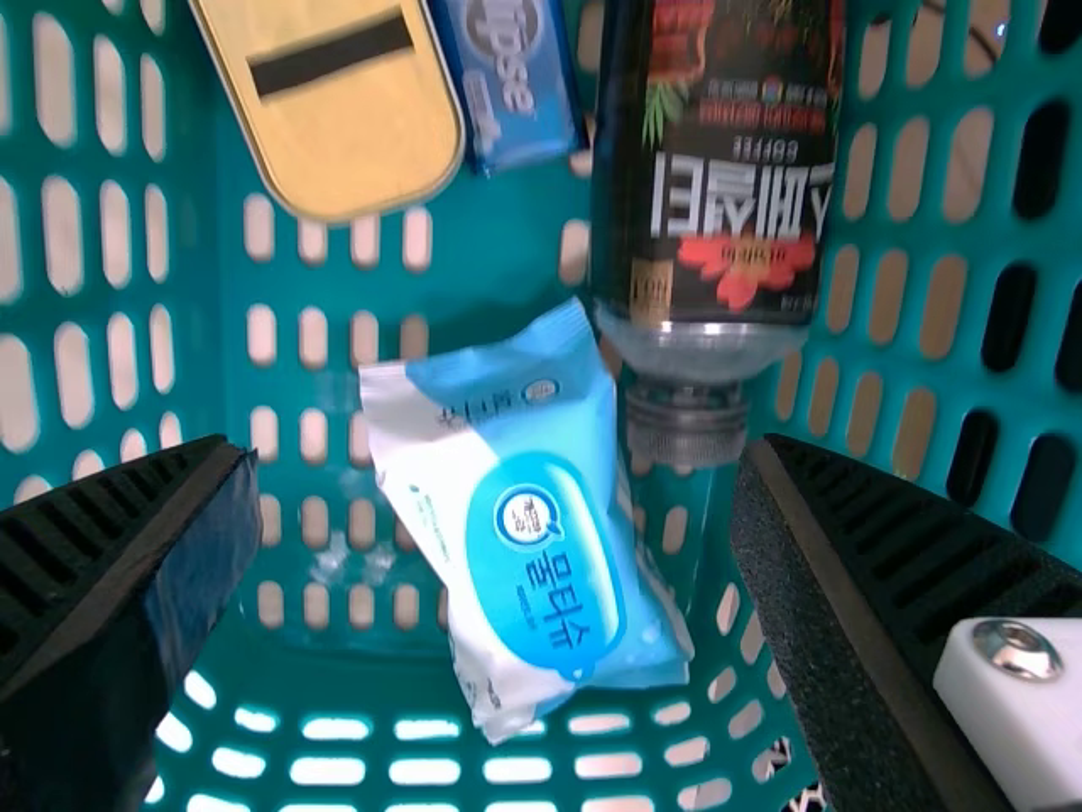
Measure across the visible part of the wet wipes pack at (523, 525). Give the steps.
Real span ≈ 12.1 cm
Opposite edges: (468, 348), (575, 689)
Span in pixels = √((575 − 468)² + (689 − 348)²) = 357 px
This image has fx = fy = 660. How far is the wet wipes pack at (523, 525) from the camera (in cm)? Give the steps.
Depth = focal length × real span / span in pixels = 660 × 12.1 / 357 = 22.4 cm
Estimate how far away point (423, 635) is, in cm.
27.4
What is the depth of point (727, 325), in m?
0.183
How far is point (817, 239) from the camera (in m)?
0.182
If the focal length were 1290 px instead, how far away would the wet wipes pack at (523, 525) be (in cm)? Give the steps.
Depth = focal length × real span / span in pixels = 1290 × 12.1 / 357 = 43.7 cm
